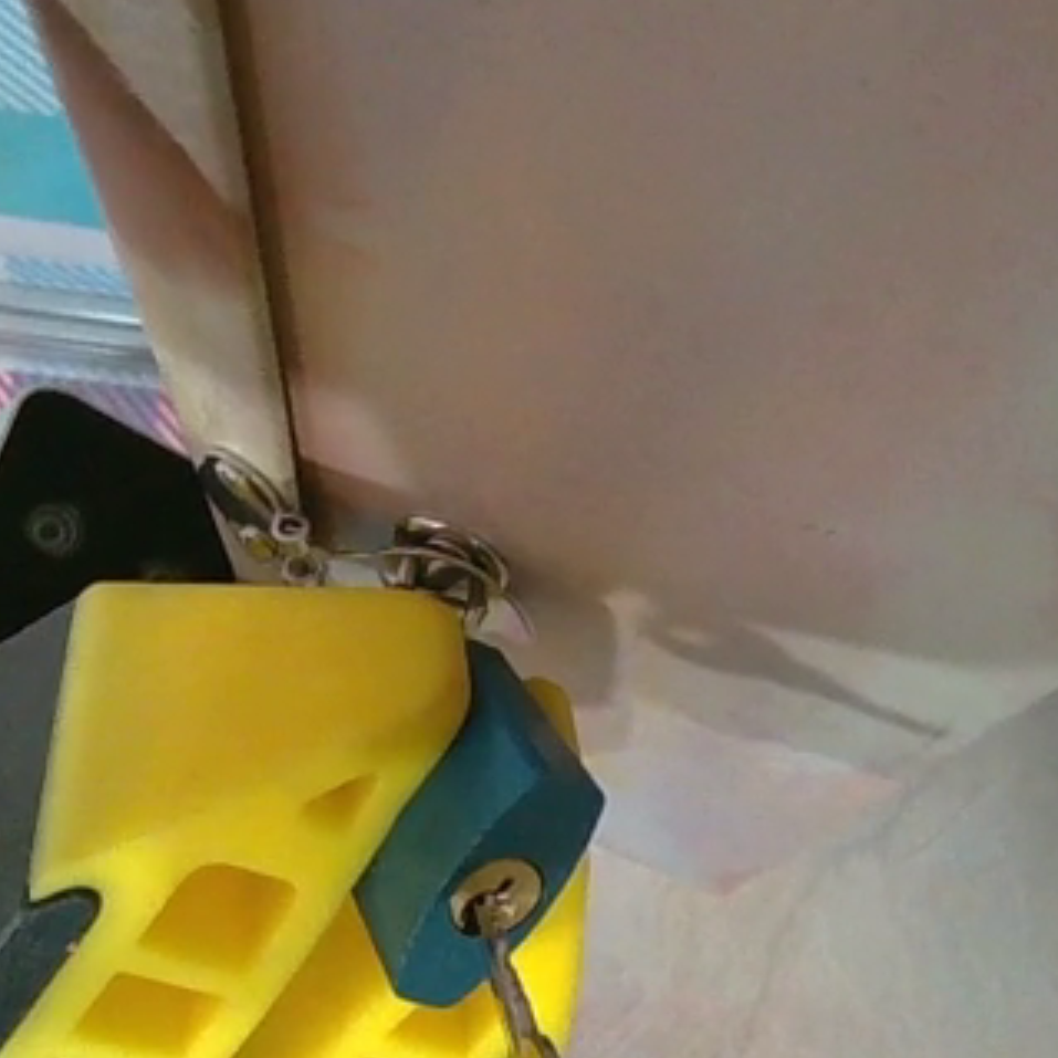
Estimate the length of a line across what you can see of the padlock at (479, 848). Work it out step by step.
True size ≈ 2.7 cm
Endpoints: (410, 998), (543, 713)
Size in pixels = √((543 − 410)² + (998 − 713)²) = 315 px
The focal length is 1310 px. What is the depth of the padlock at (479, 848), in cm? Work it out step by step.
Distance from the camera = focal length × true size / size in pixels = 1310 × 2.7 / 315 = 11.2 cm
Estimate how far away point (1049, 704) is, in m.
0.246
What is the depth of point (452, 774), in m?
0.111
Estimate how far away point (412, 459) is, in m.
0.118
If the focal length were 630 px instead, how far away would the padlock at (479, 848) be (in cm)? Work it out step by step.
Distance from the camera = focal length × true size / size in pixels = 630 × 2.7 / 315 = 5.4 cm
